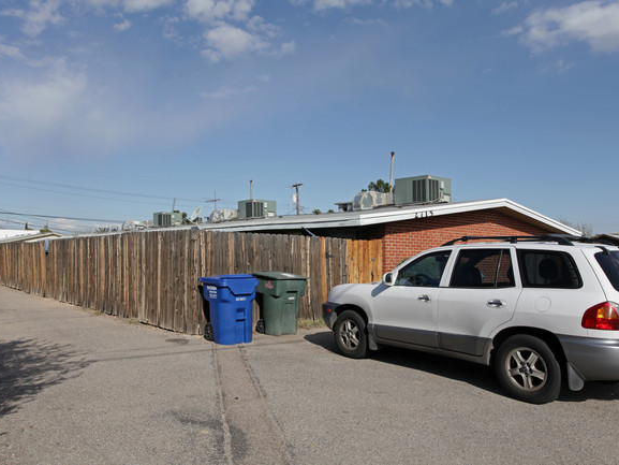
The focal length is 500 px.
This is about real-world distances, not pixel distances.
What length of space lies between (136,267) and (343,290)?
5331mm

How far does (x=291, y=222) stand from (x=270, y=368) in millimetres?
7230

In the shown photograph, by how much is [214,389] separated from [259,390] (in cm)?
54

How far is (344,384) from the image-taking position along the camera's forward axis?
6.14m

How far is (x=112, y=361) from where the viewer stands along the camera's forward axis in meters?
7.32

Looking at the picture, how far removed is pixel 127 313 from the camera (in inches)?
451

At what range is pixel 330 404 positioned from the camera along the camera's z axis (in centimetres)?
539

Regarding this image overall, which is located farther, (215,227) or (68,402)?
(215,227)

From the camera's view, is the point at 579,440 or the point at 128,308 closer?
the point at 579,440

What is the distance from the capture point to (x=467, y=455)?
412cm

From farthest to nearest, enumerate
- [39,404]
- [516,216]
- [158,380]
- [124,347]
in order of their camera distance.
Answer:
[516,216], [124,347], [158,380], [39,404]

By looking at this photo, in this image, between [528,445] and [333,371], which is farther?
[333,371]

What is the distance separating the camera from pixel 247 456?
412 cm

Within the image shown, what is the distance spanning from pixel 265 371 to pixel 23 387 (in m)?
2.89

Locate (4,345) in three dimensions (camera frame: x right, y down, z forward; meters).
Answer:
(-5.09, 1.88, 8.46)

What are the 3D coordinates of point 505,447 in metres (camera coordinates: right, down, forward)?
(1.68, 1.84, 4.28)

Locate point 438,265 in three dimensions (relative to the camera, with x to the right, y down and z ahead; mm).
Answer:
(1711, 443, 6648)

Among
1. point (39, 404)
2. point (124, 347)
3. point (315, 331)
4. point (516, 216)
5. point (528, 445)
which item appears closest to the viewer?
point (528, 445)

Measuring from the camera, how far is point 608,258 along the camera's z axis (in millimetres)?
5334

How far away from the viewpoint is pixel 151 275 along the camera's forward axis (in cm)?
1037

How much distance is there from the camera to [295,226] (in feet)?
44.2

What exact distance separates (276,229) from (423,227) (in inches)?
161

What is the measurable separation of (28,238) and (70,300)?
687 inches
